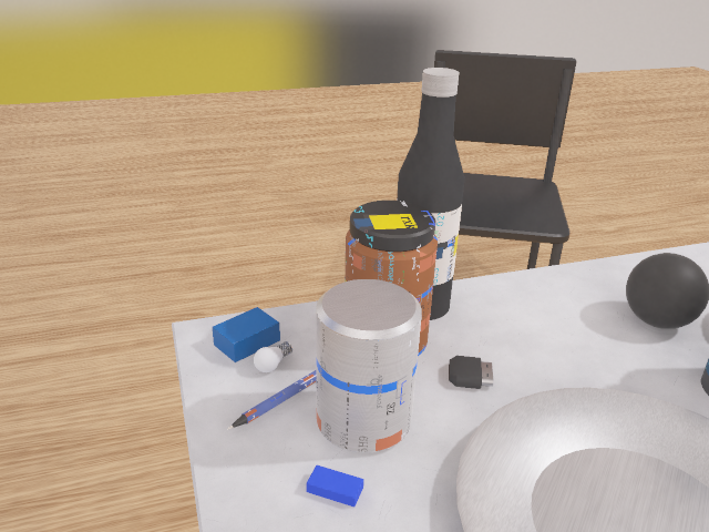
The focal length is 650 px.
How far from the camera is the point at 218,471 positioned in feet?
1.508

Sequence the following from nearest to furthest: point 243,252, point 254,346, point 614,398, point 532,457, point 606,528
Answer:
point 606,528
point 532,457
point 614,398
point 254,346
point 243,252

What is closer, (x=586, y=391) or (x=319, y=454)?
(x=319, y=454)

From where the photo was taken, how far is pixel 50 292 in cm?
231.0

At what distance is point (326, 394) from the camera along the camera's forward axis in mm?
463

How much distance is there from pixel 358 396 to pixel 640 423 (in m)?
0.224

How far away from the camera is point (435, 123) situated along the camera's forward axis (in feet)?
1.797

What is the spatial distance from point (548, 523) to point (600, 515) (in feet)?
0.122

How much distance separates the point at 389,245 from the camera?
50.7 cm

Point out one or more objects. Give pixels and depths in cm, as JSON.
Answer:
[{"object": "pen", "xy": [275, 400], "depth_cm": 51.4}, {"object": "block", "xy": [246, 334], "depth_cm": 56.8}, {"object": "plug", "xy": [470, 372], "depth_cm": 54.4}, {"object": "can", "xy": [366, 364], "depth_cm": 43.3}]

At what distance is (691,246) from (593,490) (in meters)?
0.449

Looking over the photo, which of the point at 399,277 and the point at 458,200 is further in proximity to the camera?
the point at 458,200

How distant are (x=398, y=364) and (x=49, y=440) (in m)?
1.549

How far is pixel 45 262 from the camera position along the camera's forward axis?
8.177 ft

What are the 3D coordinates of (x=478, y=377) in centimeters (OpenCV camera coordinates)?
(10.3, 9.3, 53.9)

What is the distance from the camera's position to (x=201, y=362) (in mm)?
565

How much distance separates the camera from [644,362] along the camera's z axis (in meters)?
0.582

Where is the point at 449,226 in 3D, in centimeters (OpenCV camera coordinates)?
(8.5, -3.5, 58.5)
